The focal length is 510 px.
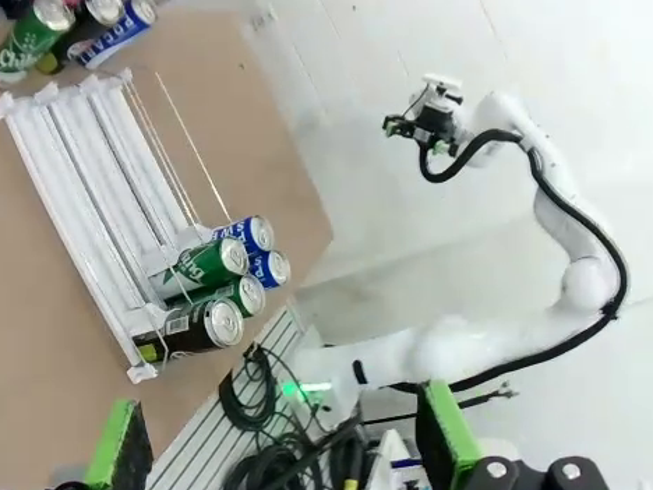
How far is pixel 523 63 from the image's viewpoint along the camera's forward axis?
1.707 metres

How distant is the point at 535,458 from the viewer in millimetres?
2299

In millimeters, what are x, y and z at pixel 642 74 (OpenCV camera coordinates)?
(1176, -622, 1544)

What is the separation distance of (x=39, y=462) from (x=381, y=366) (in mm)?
737

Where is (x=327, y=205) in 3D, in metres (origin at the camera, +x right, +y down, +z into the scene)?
(0.004, -0.167, 2.163)

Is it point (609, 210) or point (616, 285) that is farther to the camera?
point (609, 210)

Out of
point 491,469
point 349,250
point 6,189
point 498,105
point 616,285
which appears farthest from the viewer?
point 349,250

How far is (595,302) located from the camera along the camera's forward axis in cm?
83.3

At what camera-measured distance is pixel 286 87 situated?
2025 mm

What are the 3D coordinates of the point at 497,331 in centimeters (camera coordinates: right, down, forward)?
(33.4, 16.7, 94.0)

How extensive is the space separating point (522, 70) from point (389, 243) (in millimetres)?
895

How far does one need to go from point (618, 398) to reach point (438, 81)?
1.900 metres

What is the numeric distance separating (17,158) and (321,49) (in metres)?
1.615

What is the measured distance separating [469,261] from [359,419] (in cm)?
98.6

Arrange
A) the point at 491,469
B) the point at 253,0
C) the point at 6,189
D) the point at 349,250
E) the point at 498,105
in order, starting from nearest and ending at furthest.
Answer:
the point at 491,469
the point at 6,189
the point at 498,105
the point at 253,0
the point at 349,250

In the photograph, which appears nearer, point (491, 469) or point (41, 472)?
point (491, 469)

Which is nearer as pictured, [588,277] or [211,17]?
[588,277]

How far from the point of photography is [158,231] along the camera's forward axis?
68.1 cm

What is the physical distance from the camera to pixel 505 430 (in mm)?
2290

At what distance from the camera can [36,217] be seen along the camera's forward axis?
1.689 feet

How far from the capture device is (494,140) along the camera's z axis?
93.1cm

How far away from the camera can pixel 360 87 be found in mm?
1942

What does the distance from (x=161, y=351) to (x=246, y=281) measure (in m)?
0.133
